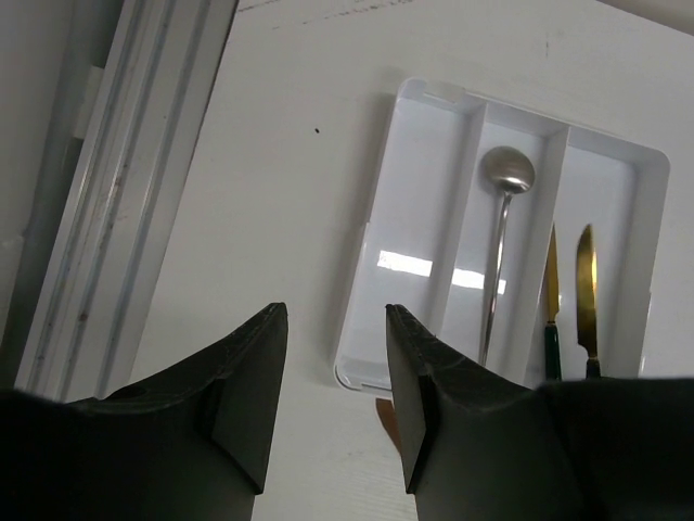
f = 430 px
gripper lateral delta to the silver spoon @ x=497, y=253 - 14.3 cm right
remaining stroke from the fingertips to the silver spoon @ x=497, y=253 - 17.5 cm
